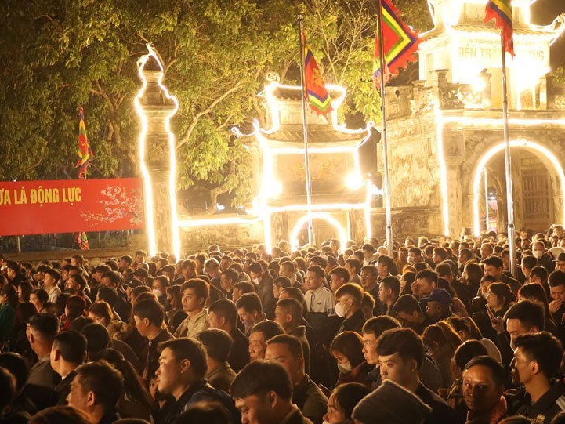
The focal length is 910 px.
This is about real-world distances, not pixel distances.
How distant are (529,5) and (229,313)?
90.3 ft

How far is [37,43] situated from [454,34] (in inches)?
531

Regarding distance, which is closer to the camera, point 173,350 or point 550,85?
point 173,350

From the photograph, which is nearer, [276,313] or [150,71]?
[276,313]

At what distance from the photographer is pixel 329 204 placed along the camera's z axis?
86.4 ft

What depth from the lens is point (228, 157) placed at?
33.0 m

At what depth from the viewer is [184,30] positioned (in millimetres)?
28971

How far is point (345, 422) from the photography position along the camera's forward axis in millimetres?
4506

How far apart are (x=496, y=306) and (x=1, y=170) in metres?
21.6

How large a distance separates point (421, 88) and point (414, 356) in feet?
82.1

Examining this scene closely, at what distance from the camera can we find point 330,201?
26442 mm

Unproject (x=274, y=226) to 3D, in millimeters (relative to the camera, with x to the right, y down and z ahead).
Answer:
(-208, 400, 25745)

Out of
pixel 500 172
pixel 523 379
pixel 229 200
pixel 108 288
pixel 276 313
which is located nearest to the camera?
pixel 523 379

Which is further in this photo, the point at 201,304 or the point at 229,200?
the point at 229,200

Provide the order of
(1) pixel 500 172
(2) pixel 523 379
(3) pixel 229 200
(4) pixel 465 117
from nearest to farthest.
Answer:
1. (2) pixel 523 379
2. (4) pixel 465 117
3. (1) pixel 500 172
4. (3) pixel 229 200

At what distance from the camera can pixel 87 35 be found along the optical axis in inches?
1078

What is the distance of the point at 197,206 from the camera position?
179 ft

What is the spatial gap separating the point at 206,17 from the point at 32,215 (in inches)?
368

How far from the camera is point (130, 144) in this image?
31455mm

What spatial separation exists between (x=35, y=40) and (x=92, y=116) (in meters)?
3.27

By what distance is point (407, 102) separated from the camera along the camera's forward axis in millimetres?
30873

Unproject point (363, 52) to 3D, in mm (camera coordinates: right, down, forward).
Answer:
(2919, -5703, 32409)

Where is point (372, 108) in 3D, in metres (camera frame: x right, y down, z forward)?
(3.34, -3.82, 33.46)
